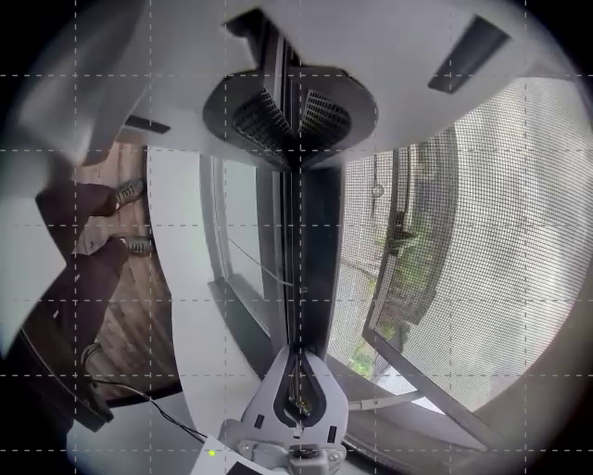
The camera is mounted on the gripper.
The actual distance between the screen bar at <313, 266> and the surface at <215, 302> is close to 0.811 m.
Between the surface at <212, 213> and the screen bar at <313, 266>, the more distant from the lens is the surface at <212, 213>.
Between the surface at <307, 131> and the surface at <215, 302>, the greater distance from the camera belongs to the surface at <215, 302>.
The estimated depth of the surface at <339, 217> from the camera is 0.110 m.
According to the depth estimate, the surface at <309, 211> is 0.119 m from the camera.
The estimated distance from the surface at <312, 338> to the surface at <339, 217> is 0.140 m.
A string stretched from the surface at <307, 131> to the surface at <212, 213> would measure 0.896 m.
